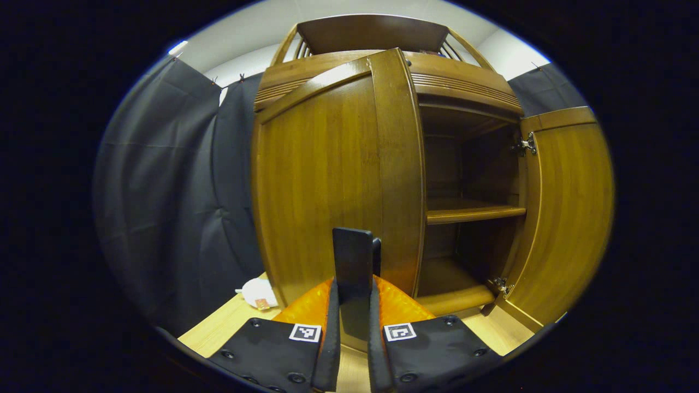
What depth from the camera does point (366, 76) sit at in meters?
0.137

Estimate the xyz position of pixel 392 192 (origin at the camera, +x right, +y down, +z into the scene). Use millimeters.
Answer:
(34, -6, 133)

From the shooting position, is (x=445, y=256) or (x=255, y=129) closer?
(x=255, y=129)

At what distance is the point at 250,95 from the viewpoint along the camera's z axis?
34.49 inches

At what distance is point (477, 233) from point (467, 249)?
9.3cm

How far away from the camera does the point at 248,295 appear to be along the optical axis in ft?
1.333

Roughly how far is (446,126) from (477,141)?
0.148 metres

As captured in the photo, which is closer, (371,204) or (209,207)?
(371,204)

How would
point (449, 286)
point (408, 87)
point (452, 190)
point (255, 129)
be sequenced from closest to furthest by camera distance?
point (408, 87), point (255, 129), point (449, 286), point (452, 190)

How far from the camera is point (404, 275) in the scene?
0.132 meters

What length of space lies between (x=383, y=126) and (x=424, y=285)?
0.522 metres

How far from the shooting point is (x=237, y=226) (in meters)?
0.835

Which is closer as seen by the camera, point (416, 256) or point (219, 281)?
point (416, 256)

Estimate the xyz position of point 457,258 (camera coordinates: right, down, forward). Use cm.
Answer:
(44.0, 26.8, 56.9)

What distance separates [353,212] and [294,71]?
13.32 inches

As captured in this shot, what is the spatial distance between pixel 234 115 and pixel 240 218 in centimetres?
76.7

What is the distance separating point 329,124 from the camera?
0.554 feet

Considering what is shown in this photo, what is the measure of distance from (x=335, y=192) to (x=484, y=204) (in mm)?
414

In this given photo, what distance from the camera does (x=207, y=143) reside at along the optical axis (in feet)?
2.511

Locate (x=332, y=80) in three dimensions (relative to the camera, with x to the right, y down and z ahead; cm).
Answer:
(-1.9, -15.7, 15.7)

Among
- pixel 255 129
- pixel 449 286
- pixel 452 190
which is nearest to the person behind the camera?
pixel 255 129

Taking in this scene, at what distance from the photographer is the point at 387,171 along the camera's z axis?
135 millimetres

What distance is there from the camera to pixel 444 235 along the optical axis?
616mm
